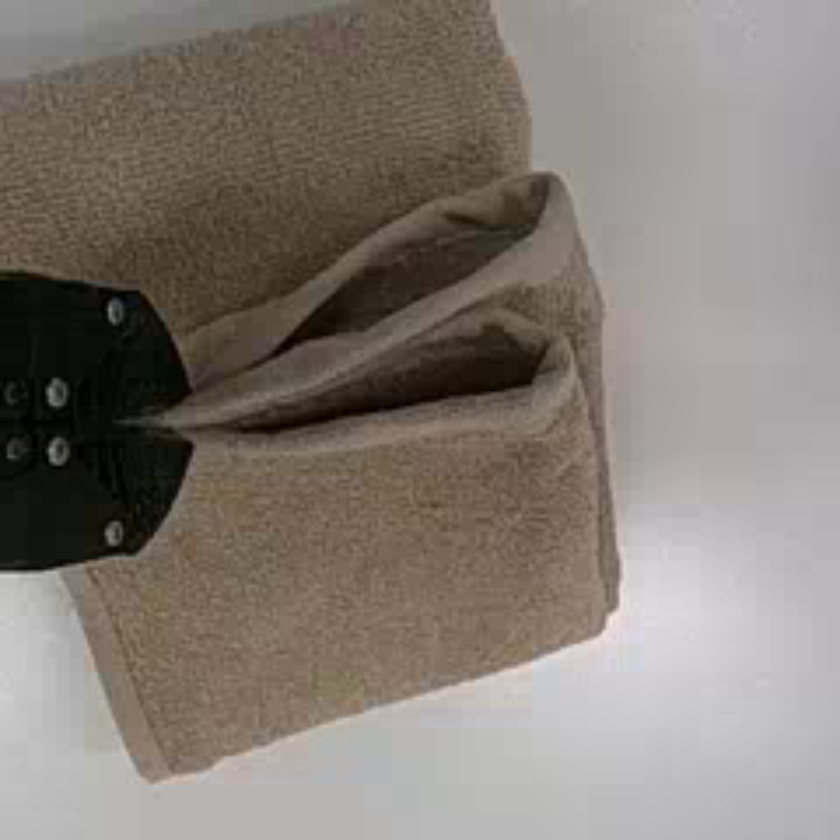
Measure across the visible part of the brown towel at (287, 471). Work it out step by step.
Real span ≈ 22.5 cm
Opposite edges: (149, 51), (366, 710)
Apparent span = √((366 − 149)² + (710 − 51)²) = 694 px
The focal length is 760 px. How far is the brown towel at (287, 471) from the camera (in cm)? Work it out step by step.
Distance = focal length × real span / apparent span = 760 × 22.5 / 694 = 24.6 cm
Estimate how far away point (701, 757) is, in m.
0.385
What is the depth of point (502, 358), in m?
0.229
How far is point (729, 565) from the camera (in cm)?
33.6
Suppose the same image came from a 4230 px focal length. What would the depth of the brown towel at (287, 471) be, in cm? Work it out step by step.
Distance = focal length × real span / apparent span = 4230 × 22.5 / 694 = 137.1 cm
